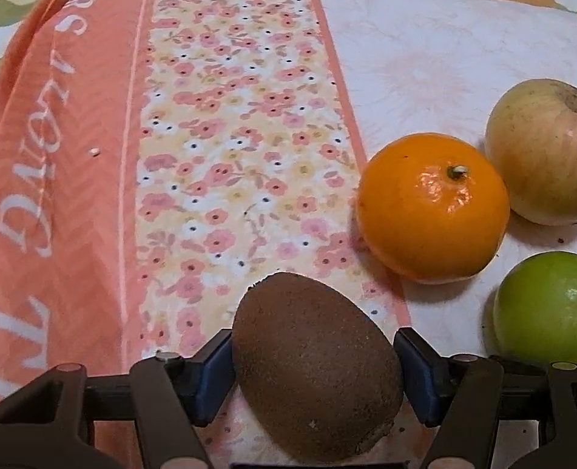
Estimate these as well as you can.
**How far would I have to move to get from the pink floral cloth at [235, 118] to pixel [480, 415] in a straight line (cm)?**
Measured in 3D, the distance from the pink floral cloth at [235, 118] to pixel [480, 415] is 18.0 centimetres.

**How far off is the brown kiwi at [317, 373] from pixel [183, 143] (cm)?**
The straight-line distance between pixel [183, 143] and the brown kiwi at [317, 373] is 13.0 centimetres.

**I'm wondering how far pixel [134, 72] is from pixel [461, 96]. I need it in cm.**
The distance separating pixel [461, 96] and pixel [134, 72] is roughly 18.4 centimetres.

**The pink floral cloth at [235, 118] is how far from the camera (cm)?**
The pink floral cloth at [235, 118] sits 21.7 centimetres from the camera.

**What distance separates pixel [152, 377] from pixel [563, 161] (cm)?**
The Euclidean distance from pixel [152, 377] to pixel [563, 161] measures 16.5 centimetres.

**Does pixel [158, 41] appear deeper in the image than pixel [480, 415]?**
Yes.

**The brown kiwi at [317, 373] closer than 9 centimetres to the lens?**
No.

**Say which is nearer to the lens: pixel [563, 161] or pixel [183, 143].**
Weighing pixel [563, 161] against pixel [183, 143] for camera distance, the nearer is pixel [563, 161].

